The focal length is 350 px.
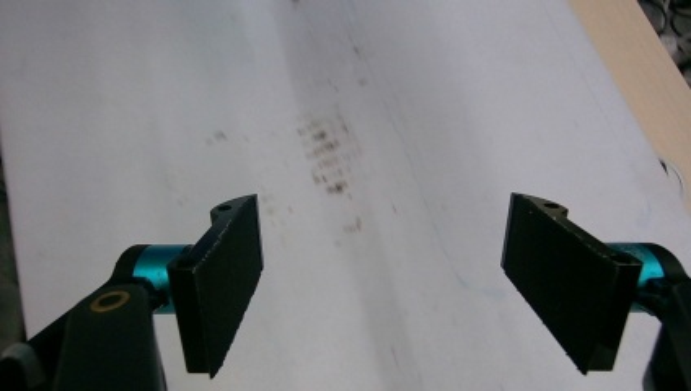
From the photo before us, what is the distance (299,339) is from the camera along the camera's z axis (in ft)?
0.821

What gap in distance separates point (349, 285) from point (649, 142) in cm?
28.1

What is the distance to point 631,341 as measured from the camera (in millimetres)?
260

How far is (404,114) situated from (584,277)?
236 mm

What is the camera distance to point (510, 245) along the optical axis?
0.335 feet

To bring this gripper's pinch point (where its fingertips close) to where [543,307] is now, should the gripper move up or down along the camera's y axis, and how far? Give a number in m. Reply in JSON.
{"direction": "down", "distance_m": 0.019}

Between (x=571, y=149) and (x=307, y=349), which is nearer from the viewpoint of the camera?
(x=307, y=349)

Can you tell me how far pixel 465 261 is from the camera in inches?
10.54

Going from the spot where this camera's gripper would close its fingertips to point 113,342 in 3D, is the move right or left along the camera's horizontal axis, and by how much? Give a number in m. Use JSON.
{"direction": "left", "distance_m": 0.043}

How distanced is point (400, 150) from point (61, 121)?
27.3 centimetres

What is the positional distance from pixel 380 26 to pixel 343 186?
0.494 feet

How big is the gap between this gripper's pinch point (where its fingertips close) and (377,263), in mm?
159

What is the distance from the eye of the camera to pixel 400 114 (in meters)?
0.293

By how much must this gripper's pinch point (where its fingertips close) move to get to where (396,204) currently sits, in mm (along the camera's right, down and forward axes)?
(32, -2, 163)

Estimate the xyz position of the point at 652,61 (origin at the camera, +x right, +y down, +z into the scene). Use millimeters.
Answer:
(300, -131, 341)

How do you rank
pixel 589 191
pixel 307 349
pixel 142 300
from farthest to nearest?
1. pixel 589 191
2. pixel 307 349
3. pixel 142 300

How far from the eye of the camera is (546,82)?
1.005ft

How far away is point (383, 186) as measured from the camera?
0.913 ft

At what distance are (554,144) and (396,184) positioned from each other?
139 millimetres

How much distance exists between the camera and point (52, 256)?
25.7 centimetres

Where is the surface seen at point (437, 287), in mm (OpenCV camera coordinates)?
(70, 68, 263)

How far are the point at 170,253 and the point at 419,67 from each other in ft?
0.914

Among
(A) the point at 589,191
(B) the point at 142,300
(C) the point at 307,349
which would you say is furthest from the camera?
(A) the point at 589,191

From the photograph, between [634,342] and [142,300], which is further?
[634,342]

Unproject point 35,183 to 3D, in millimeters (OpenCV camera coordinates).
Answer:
(-236, -10, 268)

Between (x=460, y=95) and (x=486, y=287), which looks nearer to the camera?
(x=486, y=287)

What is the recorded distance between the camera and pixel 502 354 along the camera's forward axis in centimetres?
25.4
